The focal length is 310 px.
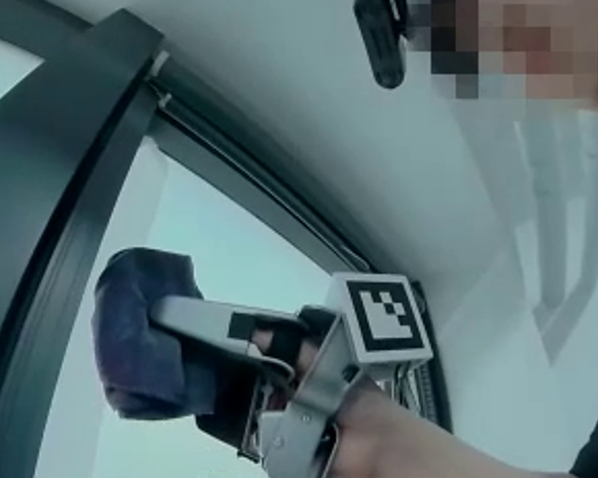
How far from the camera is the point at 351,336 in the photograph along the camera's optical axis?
193 millimetres

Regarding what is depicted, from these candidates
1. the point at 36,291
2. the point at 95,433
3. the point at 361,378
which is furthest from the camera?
the point at 95,433

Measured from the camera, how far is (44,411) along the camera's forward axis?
112 millimetres

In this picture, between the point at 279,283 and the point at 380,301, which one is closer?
the point at 380,301

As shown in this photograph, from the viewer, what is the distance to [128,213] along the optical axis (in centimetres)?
37.6

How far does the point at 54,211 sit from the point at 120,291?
7.3cm

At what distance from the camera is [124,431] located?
25.9 centimetres

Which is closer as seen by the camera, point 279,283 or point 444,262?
point 279,283

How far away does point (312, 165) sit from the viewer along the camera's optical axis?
623 mm

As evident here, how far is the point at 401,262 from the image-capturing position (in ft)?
2.77

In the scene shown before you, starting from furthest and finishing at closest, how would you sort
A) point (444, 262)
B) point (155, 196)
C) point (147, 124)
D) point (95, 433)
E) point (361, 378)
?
1. point (444, 262)
2. point (155, 196)
3. point (147, 124)
4. point (95, 433)
5. point (361, 378)

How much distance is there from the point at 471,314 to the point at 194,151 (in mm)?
754

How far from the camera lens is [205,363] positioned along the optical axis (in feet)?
0.62

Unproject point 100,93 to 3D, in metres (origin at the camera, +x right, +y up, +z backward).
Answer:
(-0.170, 0.147, -0.252)

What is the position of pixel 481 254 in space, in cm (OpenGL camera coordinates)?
(48.1, -2.0, -83.5)

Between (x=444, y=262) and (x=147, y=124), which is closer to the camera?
(x=147, y=124)

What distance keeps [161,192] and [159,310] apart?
0.29 m

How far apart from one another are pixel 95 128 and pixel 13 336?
18.7 centimetres

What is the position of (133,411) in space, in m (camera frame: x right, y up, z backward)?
(-0.099, -0.104, -0.152)

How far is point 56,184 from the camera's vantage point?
0.17 meters

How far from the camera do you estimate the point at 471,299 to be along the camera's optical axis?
2.688 ft

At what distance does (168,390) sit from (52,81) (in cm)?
27.3

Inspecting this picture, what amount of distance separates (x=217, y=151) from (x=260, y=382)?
355 millimetres
